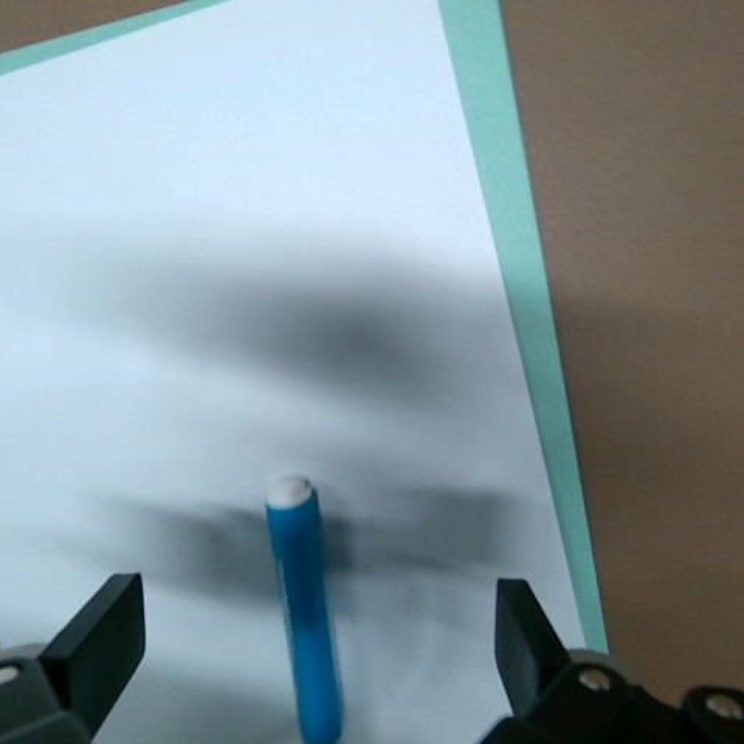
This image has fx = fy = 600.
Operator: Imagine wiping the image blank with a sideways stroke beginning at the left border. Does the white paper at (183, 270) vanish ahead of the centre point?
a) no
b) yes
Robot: b)
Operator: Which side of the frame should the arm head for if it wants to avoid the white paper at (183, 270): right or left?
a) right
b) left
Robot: a)
